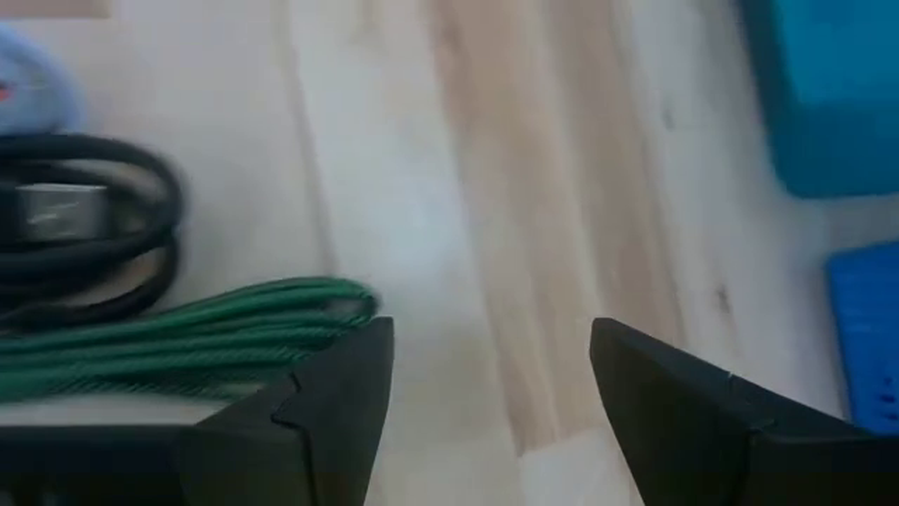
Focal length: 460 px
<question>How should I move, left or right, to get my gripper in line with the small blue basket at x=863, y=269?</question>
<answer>right</answer>
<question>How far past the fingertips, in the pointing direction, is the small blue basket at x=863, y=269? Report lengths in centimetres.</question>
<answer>7.6 cm</answer>
